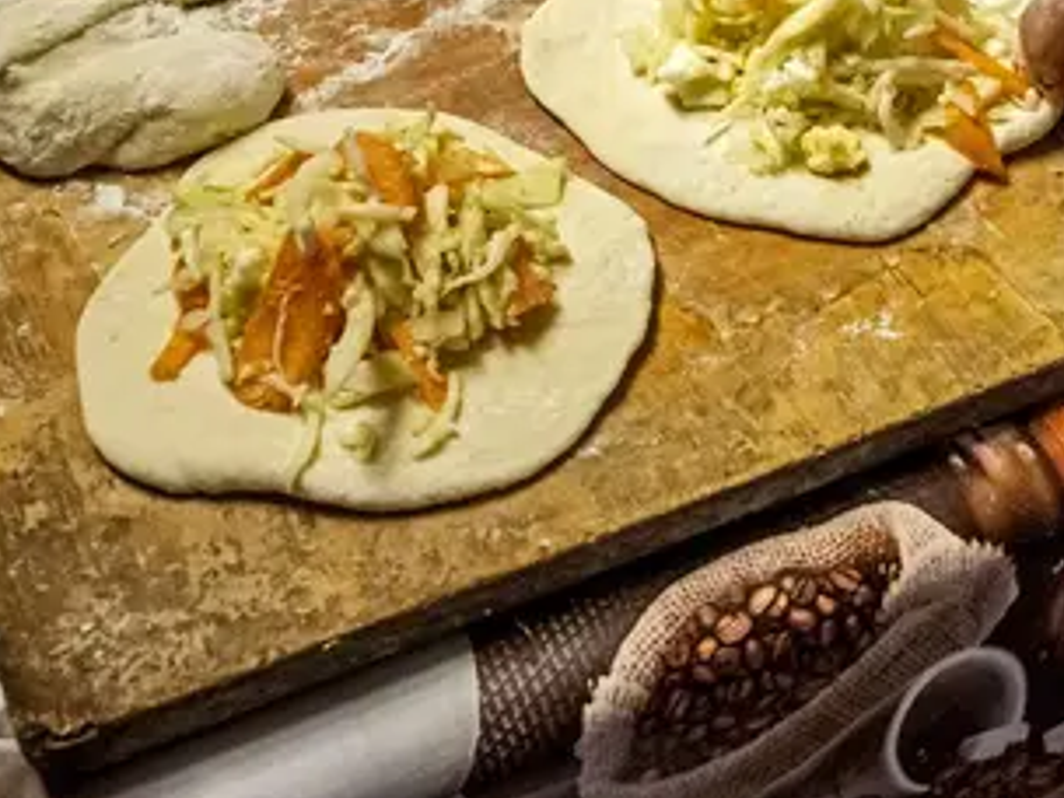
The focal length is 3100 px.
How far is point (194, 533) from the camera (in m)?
0.650
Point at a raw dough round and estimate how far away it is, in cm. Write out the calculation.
Position in the image: (495, 386)
Endpoints: (82, 400), (649, 316)
Span in the image = √((649 − 82)² + (400 − 316)²) = 573 px
Physical span ≈ 12.5 cm
Depth = focal length × physical span ÷ span in the image = 3100 × 12.5 ÷ 573 = 67.6 cm
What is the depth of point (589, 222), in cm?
71.8
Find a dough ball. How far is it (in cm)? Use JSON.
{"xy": [113, 82], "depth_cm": 72.8}
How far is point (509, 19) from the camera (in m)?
0.783
